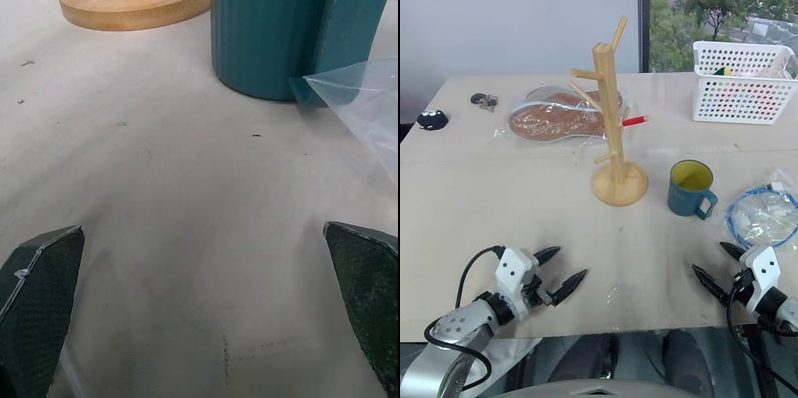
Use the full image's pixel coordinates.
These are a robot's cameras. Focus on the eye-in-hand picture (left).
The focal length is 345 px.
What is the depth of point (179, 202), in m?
0.12
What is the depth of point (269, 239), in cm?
11.0
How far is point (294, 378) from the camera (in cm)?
8.3
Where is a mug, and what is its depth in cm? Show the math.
Location: (278, 42)
Opposite edges: (211, 47), (370, 47)
Apparent size = 370 − 211 = 159 px
Real size ≈ 6.8 cm
Depth = focal length × real size / apparent size = 345 × 6.8 / 159 = 14.8 cm
